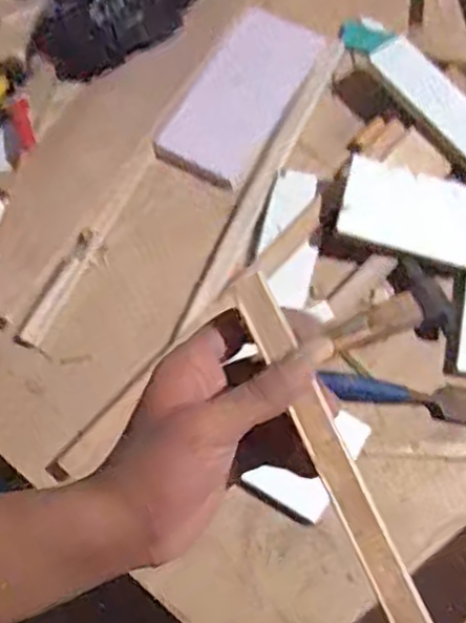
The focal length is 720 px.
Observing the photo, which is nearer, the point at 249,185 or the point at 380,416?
the point at 380,416

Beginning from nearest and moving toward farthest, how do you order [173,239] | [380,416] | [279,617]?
1. [279,617]
2. [380,416]
3. [173,239]

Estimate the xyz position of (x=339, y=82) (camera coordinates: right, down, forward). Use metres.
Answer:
(0.121, -0.252, 0.863)

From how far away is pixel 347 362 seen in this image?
2.353 ft

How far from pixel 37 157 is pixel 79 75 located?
0.118m

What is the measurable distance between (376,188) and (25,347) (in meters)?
0.392

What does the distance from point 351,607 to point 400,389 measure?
0.720 ft

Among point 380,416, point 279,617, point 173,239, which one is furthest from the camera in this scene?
point 173,239

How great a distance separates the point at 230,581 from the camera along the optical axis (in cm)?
65.4

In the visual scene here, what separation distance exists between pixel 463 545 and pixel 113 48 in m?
0.651

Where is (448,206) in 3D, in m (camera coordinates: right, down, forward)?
(0.221, -0.105, 0.759)

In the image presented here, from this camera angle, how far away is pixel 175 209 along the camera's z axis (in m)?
0.807

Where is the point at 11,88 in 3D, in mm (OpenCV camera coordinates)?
(-237, -232, 834)

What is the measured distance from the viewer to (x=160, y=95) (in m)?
0.849

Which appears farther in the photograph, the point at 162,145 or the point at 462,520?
the point at 162,145

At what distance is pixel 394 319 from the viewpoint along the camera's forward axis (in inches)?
28.88

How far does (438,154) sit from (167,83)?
0.307 m

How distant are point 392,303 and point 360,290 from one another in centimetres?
3.5

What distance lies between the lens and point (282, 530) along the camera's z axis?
26.02 inches

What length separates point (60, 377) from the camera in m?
0.749

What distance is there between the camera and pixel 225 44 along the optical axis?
85.7cm

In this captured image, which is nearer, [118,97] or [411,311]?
[411,311]

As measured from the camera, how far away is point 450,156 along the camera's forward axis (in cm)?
78.6
